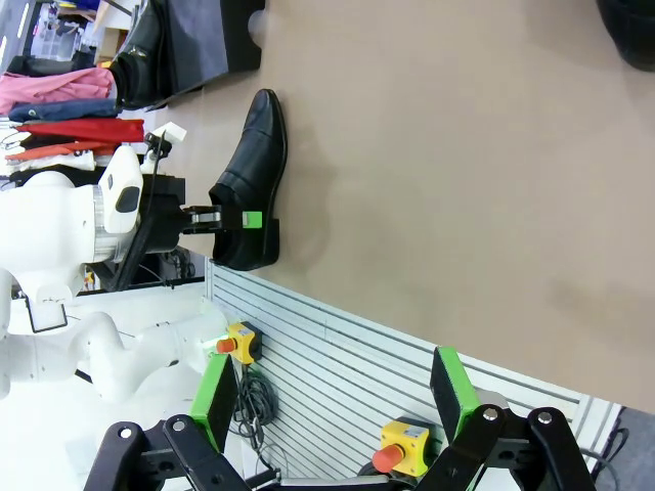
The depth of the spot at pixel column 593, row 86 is 0.240 m.
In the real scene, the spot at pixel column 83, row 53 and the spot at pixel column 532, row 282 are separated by 7.654 m, point to point.
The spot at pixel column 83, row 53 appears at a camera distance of 5.094 m.
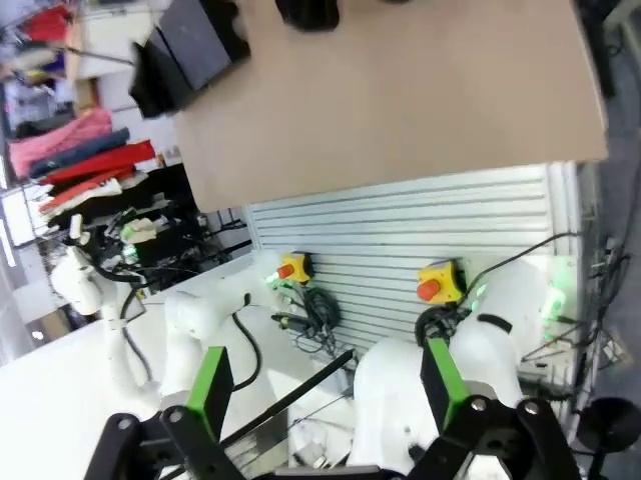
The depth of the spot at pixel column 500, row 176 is 0.609 m.
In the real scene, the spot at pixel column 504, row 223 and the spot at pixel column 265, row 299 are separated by 0.779 m, point to point.
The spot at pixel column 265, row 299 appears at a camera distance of 1.163 m.
